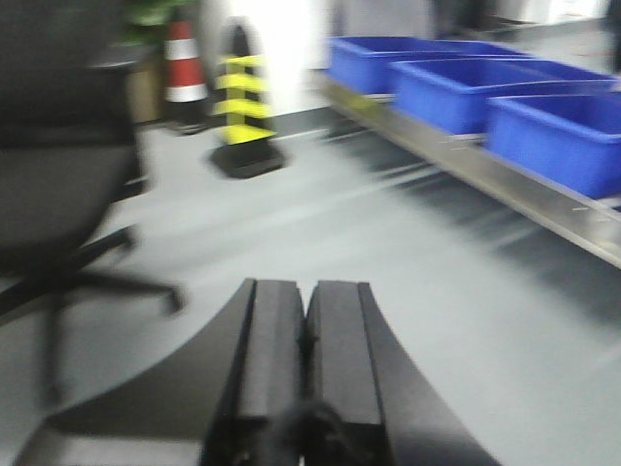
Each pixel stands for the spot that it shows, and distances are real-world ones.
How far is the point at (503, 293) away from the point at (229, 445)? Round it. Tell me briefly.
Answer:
About 1.5 metres.
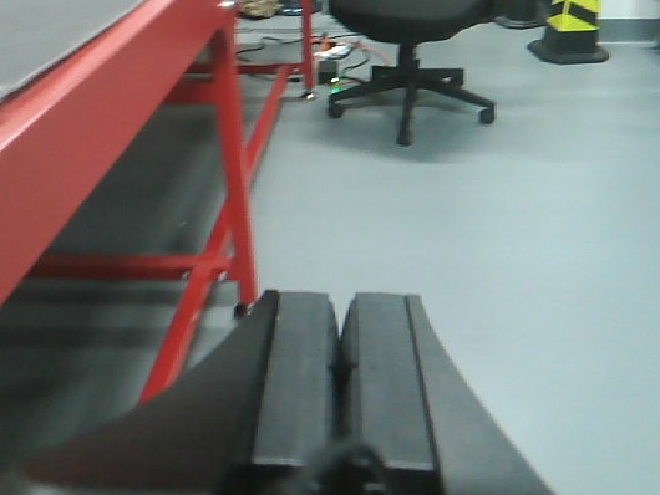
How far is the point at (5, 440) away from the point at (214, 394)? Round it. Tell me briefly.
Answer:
About 1.3 metres.
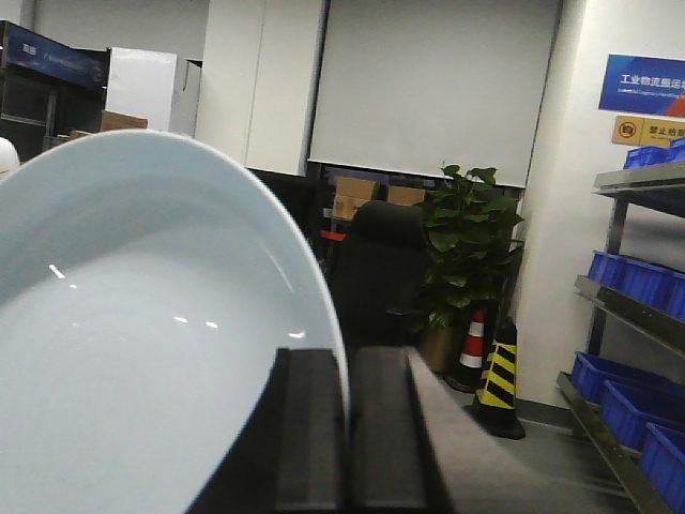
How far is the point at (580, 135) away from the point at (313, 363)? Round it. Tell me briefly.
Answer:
About 3.1 metres.
